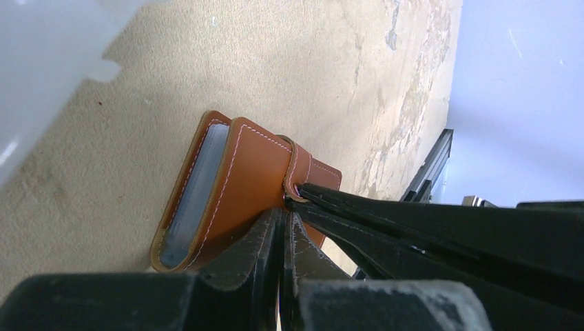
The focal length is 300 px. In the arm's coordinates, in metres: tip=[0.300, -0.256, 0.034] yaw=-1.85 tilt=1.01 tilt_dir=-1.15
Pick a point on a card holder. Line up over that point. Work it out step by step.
Card holder: pixel (246, 165)
Spot straight below the gripper: (280, 216)
Offset right in the picture ≈ -0.021 m
Offset up in the picture ≈ 0.029 m
Picture right, in the arm's axes = (cos(yaw), sin(yaw)) = (cos(-1.85), sin(-1.85)) = (-0.276, -0.961)
Picture up, in the arm's axes = (-sin(yaw), cos(yaw)) = (0.961, -0.276)
Move = offset right × picture right + offset up × picture up = -0.021 × (-0.276, -0.961) + 0.029 × (0.961, -0.276) = (0.034, 0.012) m
Target = tip + move = (0.300, -0.256) + (0.034, 0.012) = (0.334, -0.244) m
Distance to move = √(0.034² + 0.012²) = 0.036 m
Lined up to begin with (within 0.02 m)? 0.036 ≥ 0.02, so no
